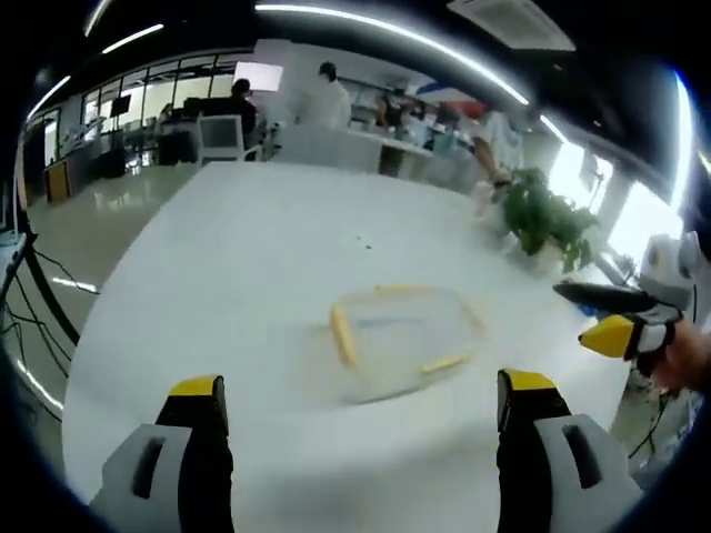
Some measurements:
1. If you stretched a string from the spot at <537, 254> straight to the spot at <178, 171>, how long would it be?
12.9ft.
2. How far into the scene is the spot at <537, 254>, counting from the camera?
1.9ft.
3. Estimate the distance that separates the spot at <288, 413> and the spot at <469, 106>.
20.0ft.
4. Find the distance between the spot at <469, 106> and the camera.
13.5ft.
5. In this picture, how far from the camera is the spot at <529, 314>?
1.4ft.
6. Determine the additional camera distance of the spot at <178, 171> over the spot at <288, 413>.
7.3ft.
